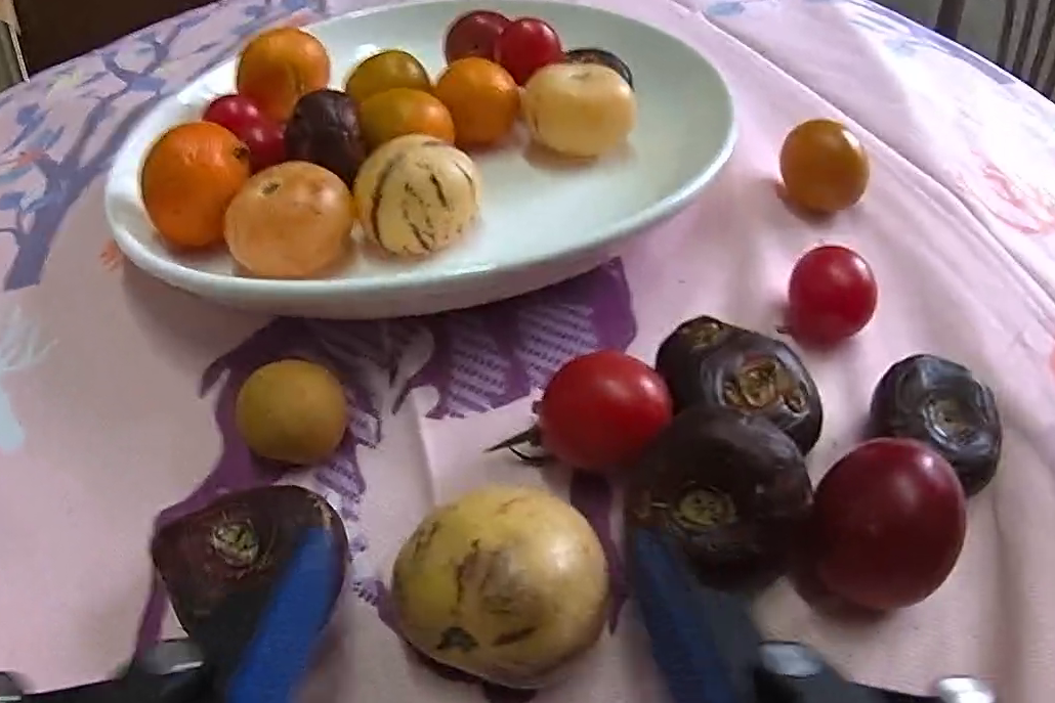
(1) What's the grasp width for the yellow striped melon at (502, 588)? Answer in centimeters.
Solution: 3.9
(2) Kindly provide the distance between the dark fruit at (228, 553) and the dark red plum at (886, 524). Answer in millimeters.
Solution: 137
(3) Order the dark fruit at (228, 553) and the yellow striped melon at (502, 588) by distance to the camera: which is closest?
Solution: yellow striped melon
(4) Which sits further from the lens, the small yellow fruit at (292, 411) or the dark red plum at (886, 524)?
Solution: small yellow fruit
